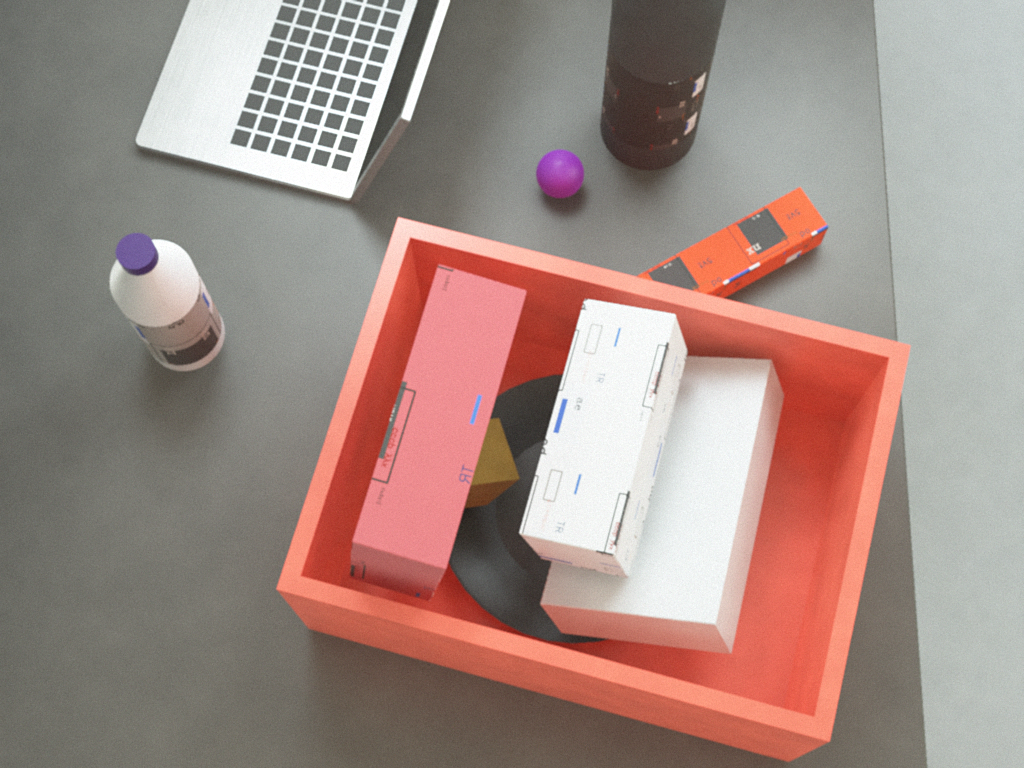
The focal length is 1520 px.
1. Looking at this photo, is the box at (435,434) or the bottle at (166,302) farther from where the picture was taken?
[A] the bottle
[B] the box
A
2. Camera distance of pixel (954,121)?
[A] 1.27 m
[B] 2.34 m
B
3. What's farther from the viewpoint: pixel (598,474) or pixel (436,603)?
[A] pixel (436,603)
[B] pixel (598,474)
A
